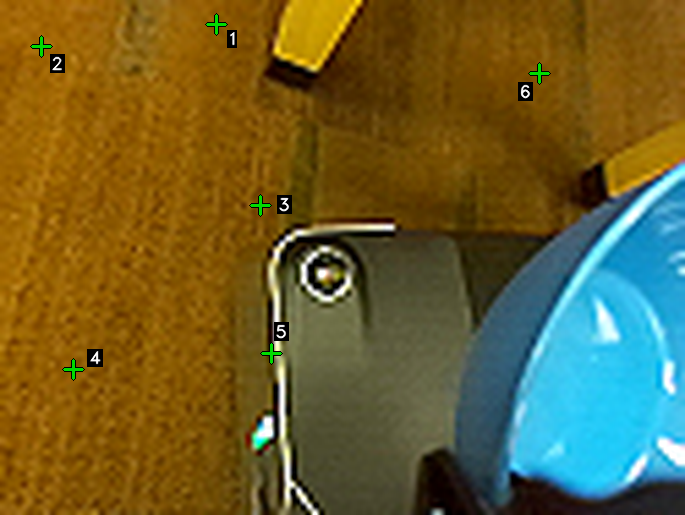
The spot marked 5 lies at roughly 50.1 cm from the camera.
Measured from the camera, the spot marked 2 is 77.4 cm away.
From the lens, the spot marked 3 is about 82.4 cm away.
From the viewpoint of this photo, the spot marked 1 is 86.9 cm away.
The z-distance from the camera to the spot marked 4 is 69.6 cm.
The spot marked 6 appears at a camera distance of 110.8 cm.
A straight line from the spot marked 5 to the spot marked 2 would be 62.4 cm long.
